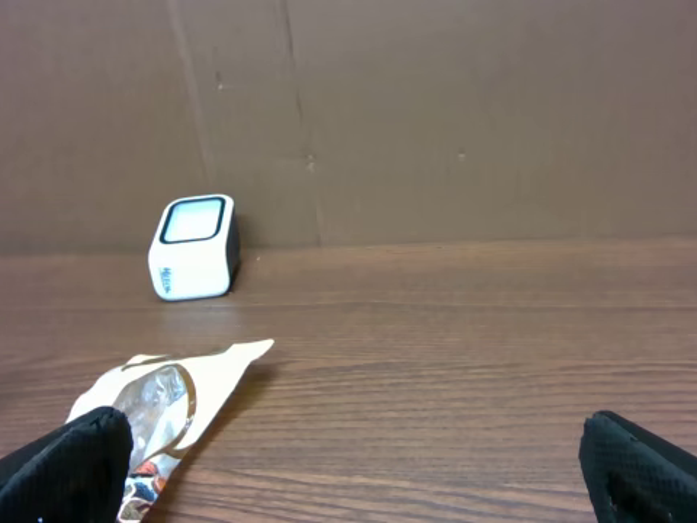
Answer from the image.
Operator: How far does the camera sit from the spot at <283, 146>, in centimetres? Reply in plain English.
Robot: The spot at <283, 146> appears at a camera distance of 60.3 cm.
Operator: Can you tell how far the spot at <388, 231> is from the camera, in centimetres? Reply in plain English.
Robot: Measured from the camera, the spot at <388, 231> is 62.5 cm away.
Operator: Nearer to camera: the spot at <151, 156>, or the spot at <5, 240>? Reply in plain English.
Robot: Between the spot at <151, 156> and the spot at <5, 240>, the lens is nearest to the spot at <151, 156>.
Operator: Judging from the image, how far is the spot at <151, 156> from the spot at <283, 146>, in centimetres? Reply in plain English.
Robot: The Euclidean distance from the spot at <151, 156> to the spot at <283, 146> measures 19.1 cm.
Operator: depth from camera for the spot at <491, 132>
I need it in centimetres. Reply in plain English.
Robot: Relative to the camera, the spot at <491, 132> sits at a depth of 54.7 cm.
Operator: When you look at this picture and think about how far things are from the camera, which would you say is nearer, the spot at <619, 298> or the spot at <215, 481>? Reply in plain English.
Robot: Looking at the spot at <619, 298> and the spot at <215, 481>, what sits nearer the lens is the spot at <215, 481>.
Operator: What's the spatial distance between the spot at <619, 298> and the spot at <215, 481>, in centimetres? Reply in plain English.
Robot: The segment joining the spot at <619, 298> and the spot at <215, 481> has a length of 39.3 cm.
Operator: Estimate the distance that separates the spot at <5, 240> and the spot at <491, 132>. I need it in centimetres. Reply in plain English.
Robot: From the spot at <5, 240> to the spot at <491, 132> it is 75.8 cm.
